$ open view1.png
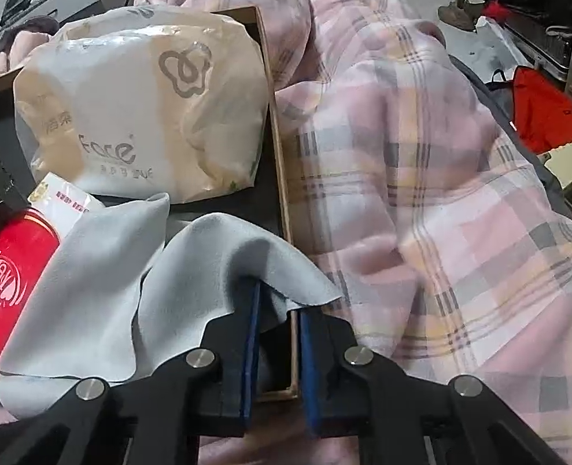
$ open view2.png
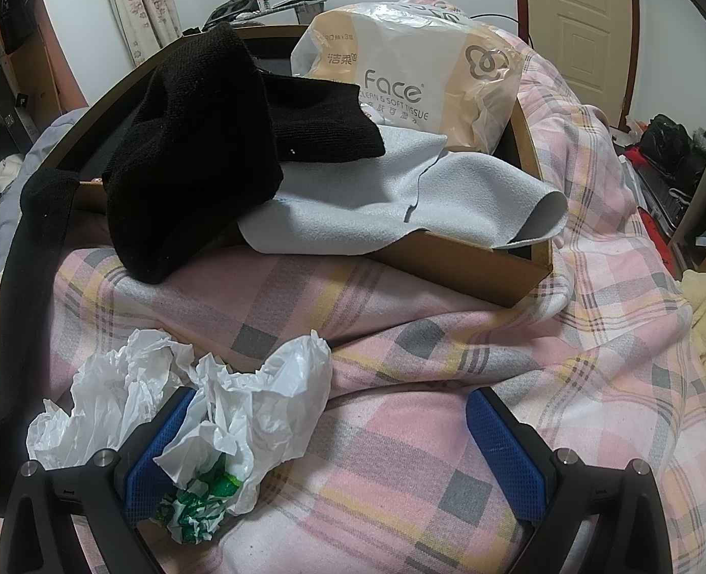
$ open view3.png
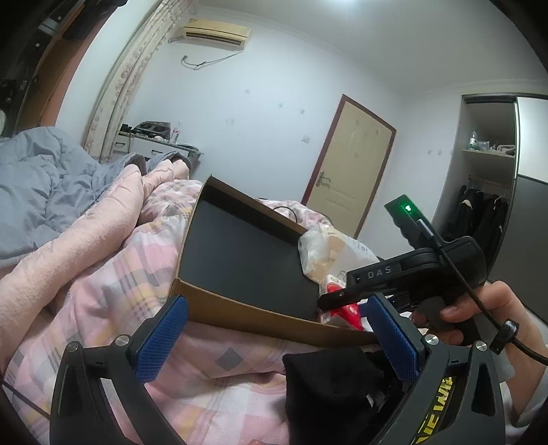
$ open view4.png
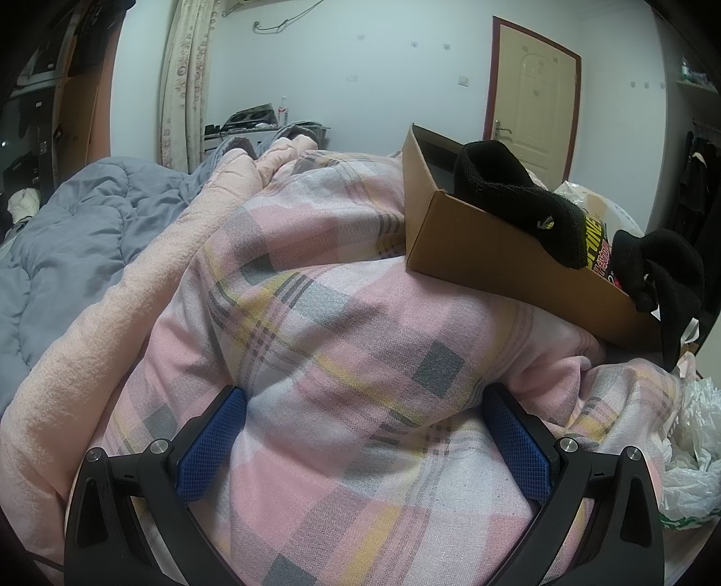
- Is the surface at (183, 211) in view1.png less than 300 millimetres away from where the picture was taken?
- Yes
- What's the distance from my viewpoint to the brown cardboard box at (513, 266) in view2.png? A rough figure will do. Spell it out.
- Ninety-five millimetres
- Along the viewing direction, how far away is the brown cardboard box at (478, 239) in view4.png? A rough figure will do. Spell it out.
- Eighty-eight millimetres
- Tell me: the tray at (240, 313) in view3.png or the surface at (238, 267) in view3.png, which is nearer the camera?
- The tray at (240, 313) in view3.png
